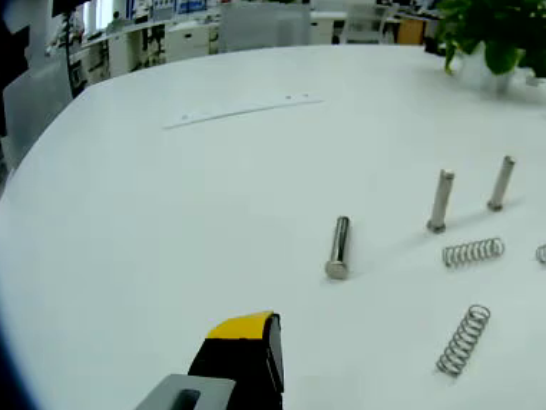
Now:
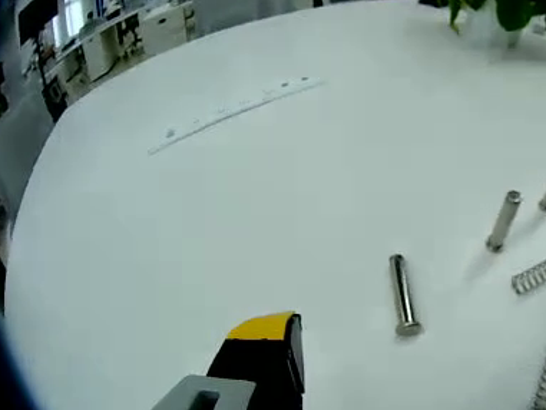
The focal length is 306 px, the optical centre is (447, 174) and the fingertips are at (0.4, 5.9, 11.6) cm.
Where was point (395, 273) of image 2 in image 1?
[338, 228]
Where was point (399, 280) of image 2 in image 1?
[338, 233]
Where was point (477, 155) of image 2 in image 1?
[440, 163]
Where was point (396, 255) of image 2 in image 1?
[343, 217]
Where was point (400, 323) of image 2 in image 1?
[328, 261]
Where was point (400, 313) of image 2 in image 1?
[332, 256]
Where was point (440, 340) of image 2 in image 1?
[365, 290]
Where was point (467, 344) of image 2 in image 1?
[388, 297]
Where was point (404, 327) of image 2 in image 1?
[332, 266]
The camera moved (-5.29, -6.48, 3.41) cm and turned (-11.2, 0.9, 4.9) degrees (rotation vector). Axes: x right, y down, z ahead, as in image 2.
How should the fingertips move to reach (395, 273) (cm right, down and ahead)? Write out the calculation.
Match in image 1: (338, 228)
Lens distortion: small
Corrected for the turn = (338, 228) rotated by (11.2, -0.9, -4.9) degrees = (337, 177)
Parallax in y = 177 - 273 = -96 px
Pixels from centre = 177 - 174 = 3 px
Depth = (focal length * move down - pixels from centre * move ahead) / parallax = (306 * (-6.48) - 3 * 3.41) / (-96) = (-1982.88 - 10.23) / (-96) = -1993.11 / (-96) = 20.8 cm
Right of the camera ~ -3.7 cm
Down from the camera ~ 7.1 cm
From the fingertips = (right, down, depth) - fingertips = (-3.7, 7.1, 20.8) - (0.4, 5.9, 11.6) = (-4.1, 1.2, 9.2) cm
Between the fingers? no
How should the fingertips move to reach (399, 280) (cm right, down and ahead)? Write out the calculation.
Match in image 1: (338, 233)
Lens distortion: small
Corrected for the turn = (338, 233) rotated by (11.2, -0.9, -4.9) degrees = (338, 182)
Parallax in y = 182 - 280 = -98 px
Pixels from centre = 182 - 174 = 8 px
Depth = (focal length * move down - pixels from centre * move ahead) / parallax = (306 * (-6.48) - 8 * 3.41) / (-98) = (-1982.88 - 27.28) / (-98) = -2010.16 / (-98) = 20.5 cm
Right of the camera ~ -3.4 cm
Down from the camera ~ 7.5 cm
From the fingertips = (right, down, depth) - fingertips = (-3.4, 7.5, 20.5) - (0.4, 5.9, 11.6) = (-3.8, 1.6, 8.9) cm
Between the fingers? no
